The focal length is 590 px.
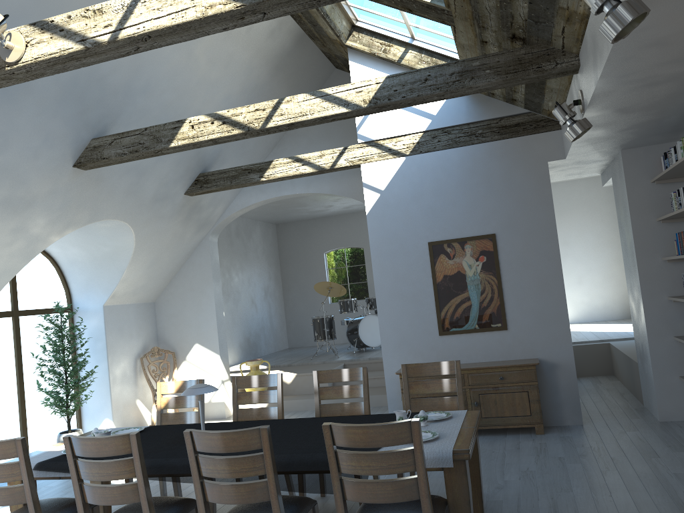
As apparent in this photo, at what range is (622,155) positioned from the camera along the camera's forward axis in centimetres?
610

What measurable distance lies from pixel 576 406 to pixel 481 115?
10.7ft

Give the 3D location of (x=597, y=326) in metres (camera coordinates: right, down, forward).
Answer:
(4.76, 1.30, 11.03)

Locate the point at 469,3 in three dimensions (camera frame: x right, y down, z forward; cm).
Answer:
(93, -184, 432)

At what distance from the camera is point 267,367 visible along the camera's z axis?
411 inches

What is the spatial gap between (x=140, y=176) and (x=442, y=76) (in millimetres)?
3627

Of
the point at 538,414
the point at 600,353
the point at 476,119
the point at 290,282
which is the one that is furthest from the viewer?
the point at 290,282

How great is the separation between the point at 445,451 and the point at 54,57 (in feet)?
9.96

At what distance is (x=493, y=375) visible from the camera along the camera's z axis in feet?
19.9

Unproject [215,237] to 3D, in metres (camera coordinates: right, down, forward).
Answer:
(-1.93, -0.29, 9.01)

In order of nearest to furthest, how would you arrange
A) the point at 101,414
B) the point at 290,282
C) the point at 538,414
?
the point at 538,414, the point at 101,414, the point at 290,282

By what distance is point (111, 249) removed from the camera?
760 cm

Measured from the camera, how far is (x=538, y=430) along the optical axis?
5931 mm

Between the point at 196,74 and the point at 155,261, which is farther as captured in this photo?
the point at 155,261

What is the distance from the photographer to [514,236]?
637 centimetres

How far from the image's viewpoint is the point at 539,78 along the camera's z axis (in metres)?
4.59

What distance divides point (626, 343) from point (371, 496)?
6.99m

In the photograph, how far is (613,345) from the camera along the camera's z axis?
330 inches

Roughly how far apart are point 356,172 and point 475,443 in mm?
5048

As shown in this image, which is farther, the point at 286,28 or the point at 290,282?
the point at 290,282

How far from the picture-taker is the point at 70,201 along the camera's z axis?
19.6ft

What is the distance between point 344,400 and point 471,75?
5.24 metres

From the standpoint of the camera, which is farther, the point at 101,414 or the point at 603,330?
the point at 603,330
